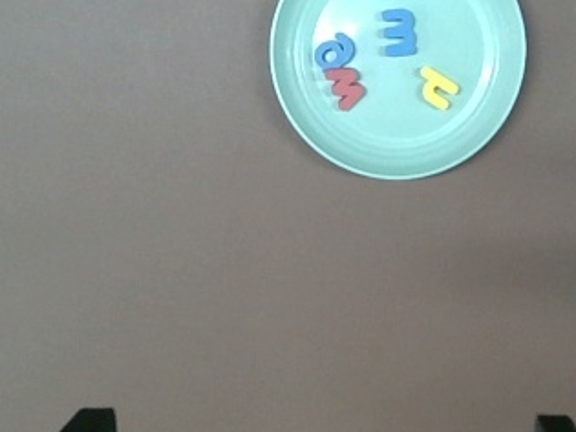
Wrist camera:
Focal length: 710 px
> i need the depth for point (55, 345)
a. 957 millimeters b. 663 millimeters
b
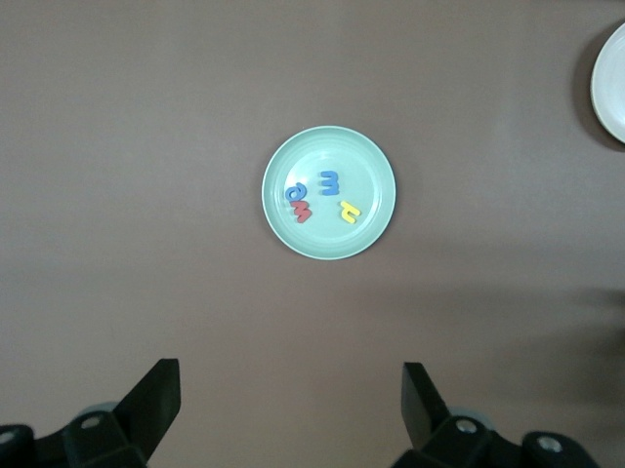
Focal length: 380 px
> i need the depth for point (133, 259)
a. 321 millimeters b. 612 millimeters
b
